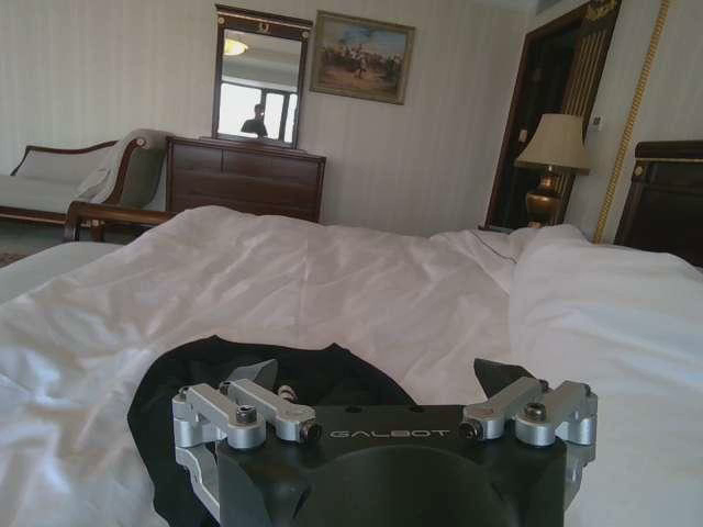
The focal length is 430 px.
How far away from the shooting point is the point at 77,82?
3.327 m

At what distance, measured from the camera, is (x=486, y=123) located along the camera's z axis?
3723 mm

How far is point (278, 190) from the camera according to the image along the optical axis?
3.250m

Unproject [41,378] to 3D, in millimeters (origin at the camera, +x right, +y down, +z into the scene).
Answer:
(-372, 130, 512)

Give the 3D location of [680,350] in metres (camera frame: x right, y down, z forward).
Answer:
(0.303, 0.075, 0.398)

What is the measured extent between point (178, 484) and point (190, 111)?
3593 mm

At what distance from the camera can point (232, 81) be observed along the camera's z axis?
3.410 m

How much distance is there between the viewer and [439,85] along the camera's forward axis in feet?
11.821

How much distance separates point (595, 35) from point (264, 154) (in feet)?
7.476

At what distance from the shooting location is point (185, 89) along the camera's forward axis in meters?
3.413

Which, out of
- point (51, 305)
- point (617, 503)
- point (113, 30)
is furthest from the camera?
point (113, 30)

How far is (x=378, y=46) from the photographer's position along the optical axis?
3460 mm

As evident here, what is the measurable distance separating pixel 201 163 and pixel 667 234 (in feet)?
9.397

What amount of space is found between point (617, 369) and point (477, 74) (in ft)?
12.177

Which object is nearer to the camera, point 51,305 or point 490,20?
point 51,305

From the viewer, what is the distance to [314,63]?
3.445m

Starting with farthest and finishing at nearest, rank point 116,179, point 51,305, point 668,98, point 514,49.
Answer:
point 514,49 > point 116,179 > point 668,98 > point 51,305

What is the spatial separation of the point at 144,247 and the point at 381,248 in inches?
29.60

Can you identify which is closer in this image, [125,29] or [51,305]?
[51,305]

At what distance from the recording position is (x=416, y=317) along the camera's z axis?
0.900 m

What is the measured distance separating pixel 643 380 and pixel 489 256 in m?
1.148

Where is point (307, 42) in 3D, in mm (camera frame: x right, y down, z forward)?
(-366, -1795, 3395)
